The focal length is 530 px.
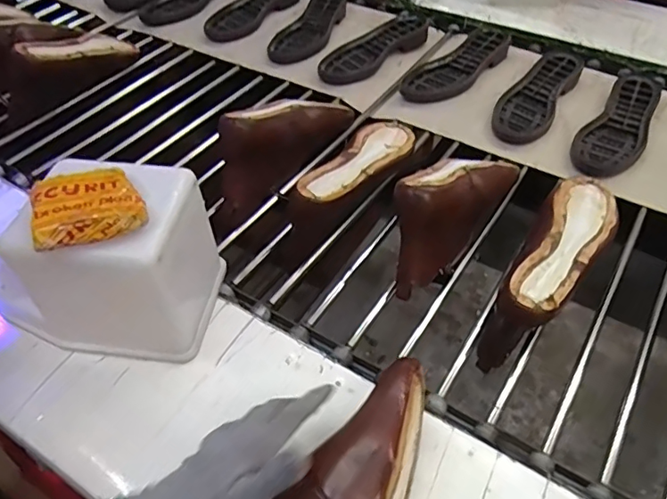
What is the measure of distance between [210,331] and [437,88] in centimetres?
62.4

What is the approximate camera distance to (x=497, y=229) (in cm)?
93.8

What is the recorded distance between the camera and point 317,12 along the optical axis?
3.867 feet

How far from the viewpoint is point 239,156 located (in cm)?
76.0

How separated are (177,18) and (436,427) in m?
1.113

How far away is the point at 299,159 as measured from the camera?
2.702ft

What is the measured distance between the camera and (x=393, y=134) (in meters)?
0.816

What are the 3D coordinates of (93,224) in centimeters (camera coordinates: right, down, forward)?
(-20.6, -2.1, 45.2)

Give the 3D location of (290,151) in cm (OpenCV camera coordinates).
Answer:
(-6.6, -14.9, 80.8)

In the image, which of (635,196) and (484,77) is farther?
(484,77)

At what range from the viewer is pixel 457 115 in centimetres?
95.6

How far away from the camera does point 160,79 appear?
1067 millimetres

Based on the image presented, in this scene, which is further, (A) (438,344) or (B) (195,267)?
(A) (438,344)

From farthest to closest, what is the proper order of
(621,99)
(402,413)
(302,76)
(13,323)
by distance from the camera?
(302,76), (621,99), (13,323), (402,413)

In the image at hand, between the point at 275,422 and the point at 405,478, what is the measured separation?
0.134 m

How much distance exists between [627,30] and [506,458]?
945 millimetres

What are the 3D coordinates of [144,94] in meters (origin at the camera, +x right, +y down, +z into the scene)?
(-0.366, -0.302, 1.024)

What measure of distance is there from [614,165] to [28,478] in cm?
140.0

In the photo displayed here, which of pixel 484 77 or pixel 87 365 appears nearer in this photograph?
pixel 87 365

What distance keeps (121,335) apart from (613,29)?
1.075m

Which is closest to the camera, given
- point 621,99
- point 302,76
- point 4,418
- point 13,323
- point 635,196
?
point 4,418

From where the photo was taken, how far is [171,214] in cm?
49.1

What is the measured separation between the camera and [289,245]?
0.733m
